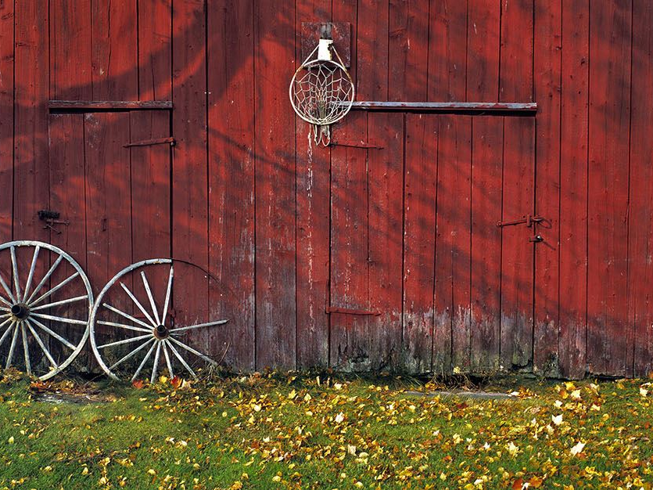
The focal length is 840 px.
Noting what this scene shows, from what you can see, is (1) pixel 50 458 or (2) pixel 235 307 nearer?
(1) pixel 50 458

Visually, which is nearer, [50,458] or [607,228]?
[50,458]

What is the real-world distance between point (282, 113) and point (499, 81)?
1546 mm

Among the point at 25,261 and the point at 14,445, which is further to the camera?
the point at 25,261

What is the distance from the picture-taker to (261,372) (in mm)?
6031

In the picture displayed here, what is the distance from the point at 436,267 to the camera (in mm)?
6027

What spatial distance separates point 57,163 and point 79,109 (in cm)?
43

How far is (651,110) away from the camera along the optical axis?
5.99 m

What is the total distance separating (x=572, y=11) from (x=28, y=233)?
4.19 m

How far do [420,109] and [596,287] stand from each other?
178 cm

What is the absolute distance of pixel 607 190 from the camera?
601cm

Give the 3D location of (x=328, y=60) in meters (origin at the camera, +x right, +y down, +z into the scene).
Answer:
(0.01, -1.29, 5.88)

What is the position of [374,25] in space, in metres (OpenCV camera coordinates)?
(0.33, -1.56, 5.97)

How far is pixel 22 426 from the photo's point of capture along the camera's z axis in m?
4.77

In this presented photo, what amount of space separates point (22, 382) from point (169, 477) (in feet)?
7.18

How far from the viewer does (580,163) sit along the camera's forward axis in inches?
236

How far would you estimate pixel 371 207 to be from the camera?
19.7 feet

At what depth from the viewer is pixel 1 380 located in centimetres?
578

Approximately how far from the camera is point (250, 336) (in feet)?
19.9

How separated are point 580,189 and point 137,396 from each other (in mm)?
3395

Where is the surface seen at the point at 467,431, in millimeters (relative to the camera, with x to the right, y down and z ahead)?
(772, 1029, 4662)
